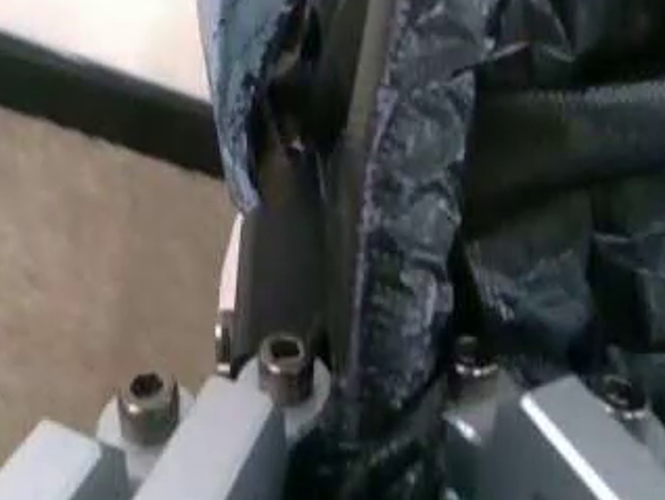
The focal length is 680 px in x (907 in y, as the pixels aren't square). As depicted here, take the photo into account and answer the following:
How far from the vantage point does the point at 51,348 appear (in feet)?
1.342

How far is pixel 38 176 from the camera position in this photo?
1.486 ft

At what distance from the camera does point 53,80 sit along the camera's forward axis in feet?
1.481

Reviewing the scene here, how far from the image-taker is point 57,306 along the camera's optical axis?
0.422 metres

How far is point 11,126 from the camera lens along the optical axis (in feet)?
1.501

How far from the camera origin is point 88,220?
0.458 m

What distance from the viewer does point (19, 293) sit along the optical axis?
41.3cm

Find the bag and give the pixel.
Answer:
[615, 101]

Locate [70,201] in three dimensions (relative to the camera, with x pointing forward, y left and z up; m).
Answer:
(0.458, 0.183, 0.025)

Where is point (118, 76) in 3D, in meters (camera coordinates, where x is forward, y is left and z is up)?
(0.461, 0.151, 0.091)

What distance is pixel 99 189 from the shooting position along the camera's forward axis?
0.472 metres
